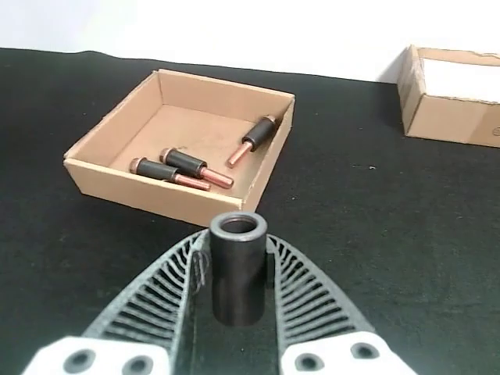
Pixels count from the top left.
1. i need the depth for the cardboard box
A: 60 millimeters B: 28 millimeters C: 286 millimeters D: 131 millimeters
C
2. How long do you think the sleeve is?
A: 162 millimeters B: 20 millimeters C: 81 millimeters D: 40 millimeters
D
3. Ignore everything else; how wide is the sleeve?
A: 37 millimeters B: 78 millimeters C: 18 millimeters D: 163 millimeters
C
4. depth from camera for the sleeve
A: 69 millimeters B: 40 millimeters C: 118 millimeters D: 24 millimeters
C
